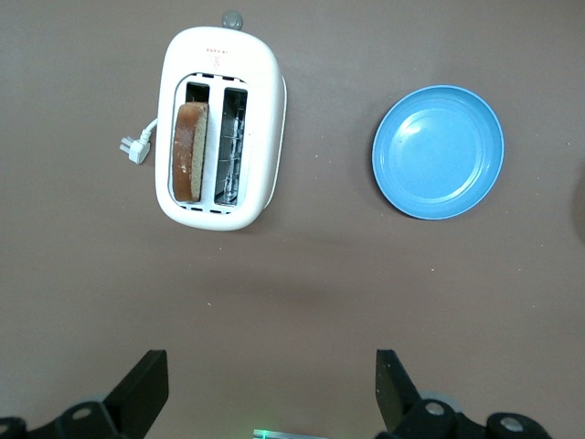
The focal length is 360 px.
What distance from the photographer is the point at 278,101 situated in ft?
1.32

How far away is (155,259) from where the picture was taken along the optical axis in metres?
0.59

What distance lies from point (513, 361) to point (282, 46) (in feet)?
2.15

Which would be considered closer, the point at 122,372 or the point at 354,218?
the point at 354,218

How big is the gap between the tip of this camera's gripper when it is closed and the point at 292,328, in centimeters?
46.2

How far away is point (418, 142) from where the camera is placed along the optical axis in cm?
54.0

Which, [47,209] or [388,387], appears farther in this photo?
[47,209]

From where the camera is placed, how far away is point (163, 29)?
1.692 ft

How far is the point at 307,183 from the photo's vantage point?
56.1 centimetres

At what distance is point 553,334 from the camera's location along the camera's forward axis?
2.007 ft

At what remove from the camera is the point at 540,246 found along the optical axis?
0.58m

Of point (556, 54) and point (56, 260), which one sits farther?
point (56, 260)

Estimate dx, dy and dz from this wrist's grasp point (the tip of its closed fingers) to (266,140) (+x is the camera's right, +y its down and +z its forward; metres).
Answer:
(-0.022, -0.155, 0.231)

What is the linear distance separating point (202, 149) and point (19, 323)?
507 millimetres

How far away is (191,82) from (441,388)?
0.64m

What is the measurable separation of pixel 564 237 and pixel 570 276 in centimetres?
7.1

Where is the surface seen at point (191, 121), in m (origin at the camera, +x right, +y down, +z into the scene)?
(-0.100, -0.098, 0.341)

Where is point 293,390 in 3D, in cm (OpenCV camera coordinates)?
(-0.3, 30.0, 63.5)

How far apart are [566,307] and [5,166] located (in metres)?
0.95

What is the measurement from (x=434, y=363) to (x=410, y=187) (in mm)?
319

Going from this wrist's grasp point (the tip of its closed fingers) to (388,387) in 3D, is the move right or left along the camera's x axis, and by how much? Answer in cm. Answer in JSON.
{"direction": "right", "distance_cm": 4.4}

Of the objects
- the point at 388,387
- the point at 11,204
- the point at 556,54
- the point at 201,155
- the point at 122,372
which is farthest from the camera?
the point at 122,372

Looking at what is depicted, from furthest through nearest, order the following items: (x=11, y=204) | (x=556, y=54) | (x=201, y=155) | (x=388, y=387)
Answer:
(x=11, y=204) > (x=556, y=54) > (x=201, y=155) > (x=388, y=387)

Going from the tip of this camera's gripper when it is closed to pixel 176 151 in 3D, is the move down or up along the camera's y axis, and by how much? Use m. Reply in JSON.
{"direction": "up", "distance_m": 0.131}

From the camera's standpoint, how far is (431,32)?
516 mm

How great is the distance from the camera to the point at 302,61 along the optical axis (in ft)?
1.72

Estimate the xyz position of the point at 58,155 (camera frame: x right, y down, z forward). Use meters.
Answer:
(-0.372, -0.106, 0.552)
